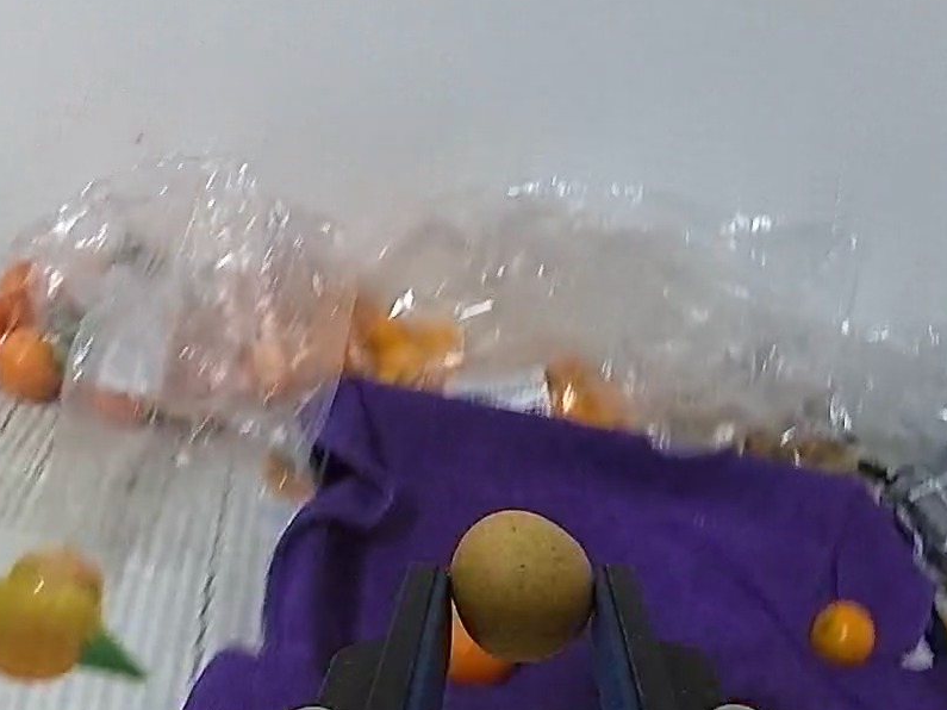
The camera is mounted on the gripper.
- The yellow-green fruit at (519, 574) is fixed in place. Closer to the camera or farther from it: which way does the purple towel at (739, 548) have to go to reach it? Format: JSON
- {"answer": "closer"}
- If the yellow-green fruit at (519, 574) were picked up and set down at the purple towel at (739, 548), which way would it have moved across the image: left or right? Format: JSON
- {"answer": "right"}
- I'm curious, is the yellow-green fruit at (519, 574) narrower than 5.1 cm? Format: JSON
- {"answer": true}
